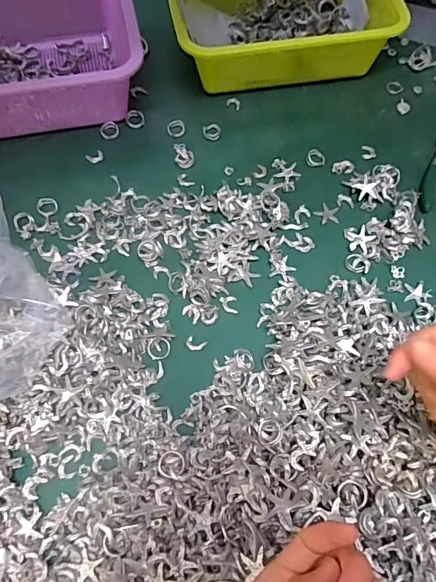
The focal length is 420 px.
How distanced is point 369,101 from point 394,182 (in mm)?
142

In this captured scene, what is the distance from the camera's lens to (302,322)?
0.38 meters

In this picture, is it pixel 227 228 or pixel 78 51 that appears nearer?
pixel 227 228

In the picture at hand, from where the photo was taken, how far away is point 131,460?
0.33 m

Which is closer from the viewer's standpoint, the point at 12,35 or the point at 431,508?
the point at 431,508

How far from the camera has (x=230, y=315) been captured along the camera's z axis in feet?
1.34

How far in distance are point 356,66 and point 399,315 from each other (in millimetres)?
343

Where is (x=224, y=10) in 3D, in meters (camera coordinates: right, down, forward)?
(0.009, -0.376, 0.627)

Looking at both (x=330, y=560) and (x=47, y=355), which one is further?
(x=47, y=355)

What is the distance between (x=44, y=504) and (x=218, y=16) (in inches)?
24.10

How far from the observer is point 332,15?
0.58 meters

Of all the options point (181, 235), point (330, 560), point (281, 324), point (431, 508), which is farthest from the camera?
point (181, 235)

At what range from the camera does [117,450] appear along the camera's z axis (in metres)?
0.34

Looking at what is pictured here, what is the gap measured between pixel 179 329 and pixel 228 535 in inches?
7.35

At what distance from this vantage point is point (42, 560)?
11.62 inches

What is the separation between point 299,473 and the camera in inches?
11.63

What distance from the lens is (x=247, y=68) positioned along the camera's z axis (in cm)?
53.3

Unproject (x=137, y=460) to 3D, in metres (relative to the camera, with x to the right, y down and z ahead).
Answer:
(-0.066, 0.139, 0.329)

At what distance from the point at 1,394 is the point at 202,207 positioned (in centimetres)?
27.0

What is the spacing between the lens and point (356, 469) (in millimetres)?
297

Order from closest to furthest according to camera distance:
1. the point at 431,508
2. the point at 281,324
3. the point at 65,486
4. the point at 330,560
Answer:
the point at 330,560, the point at 431,508, the point at 65,486, the point at 281,324

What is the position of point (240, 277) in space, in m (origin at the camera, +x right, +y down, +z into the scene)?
(0.023, -0.012, 0.429)

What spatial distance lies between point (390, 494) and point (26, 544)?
0.903ft
